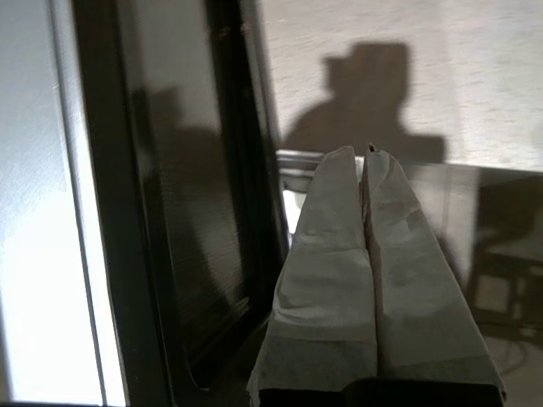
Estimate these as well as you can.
- How far away from the viewer does pixel column 502, row 106 sit? Use inches.
- Approximately 13.4 inches.
- Compute the depth of pixel column 377, row 98 in camera coordinates. Use inches.
- Approximately 14.3 inches.
- What's the spatial distance between pixel column 456, row 142 and pixel column 503, row 95? Use inches.
- Approximately 2.1 inches.
- Estimate how far from the lens pixel column 331, row 87 is. Use inches.
- Approximately 14.7 inches.
- From where this photo was taken, how far away is pixel column 456, row 142? Use inches.
- Approximately 13.8 inches.
- Say the depth of pixel column 523, row 33. Use inches.
- Approximately 13.2 inches.
